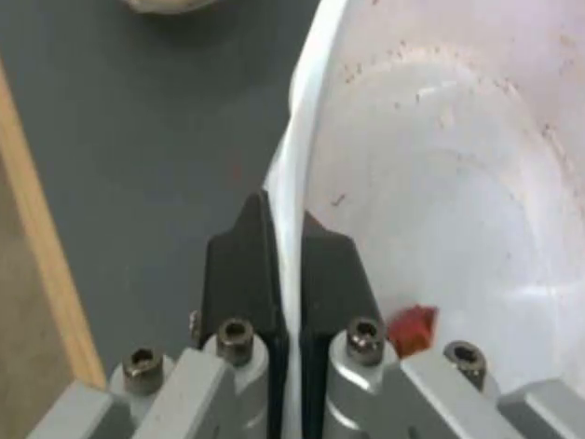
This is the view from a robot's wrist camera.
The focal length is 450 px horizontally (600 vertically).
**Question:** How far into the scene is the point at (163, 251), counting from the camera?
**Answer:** The point at (163, 251) sits about 0.275 m away.

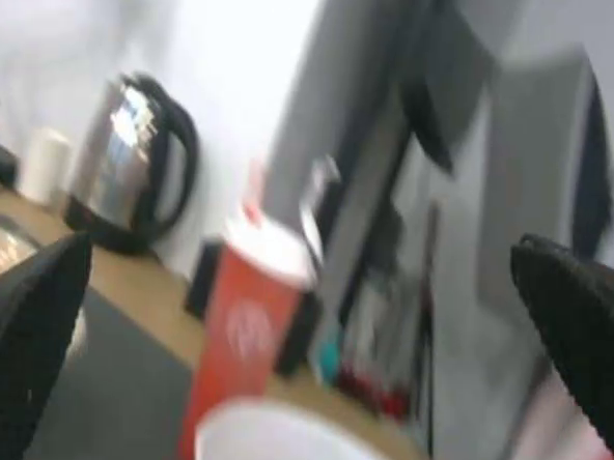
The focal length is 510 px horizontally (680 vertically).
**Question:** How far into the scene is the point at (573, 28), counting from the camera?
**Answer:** The point at (573, 28) sits about 2.731 m away.

